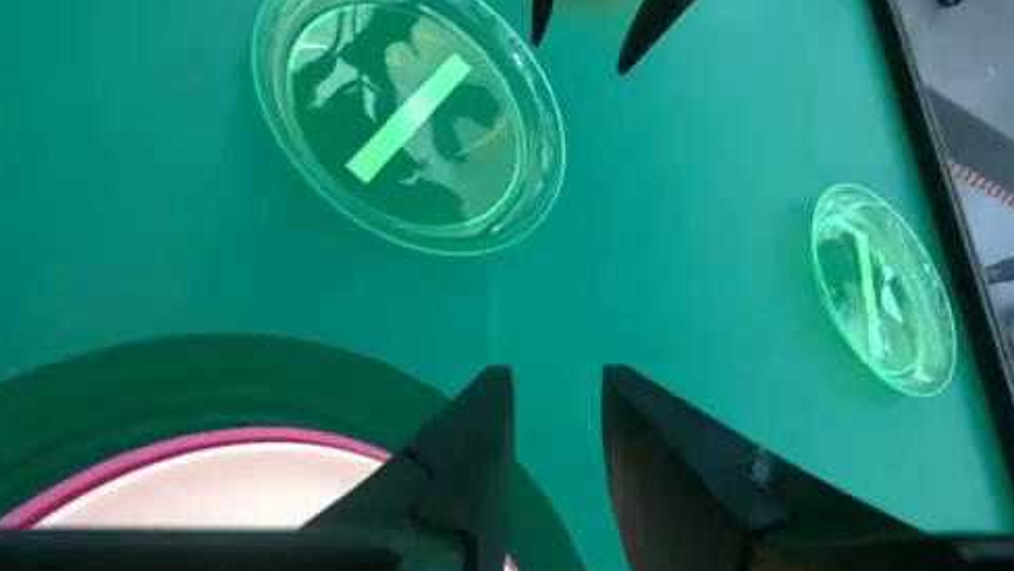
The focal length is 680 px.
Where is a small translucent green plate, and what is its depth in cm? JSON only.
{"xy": [882, 283], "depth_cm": 48.1}
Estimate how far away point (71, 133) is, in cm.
23.1
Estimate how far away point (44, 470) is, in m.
0.17
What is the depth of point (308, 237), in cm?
26.4
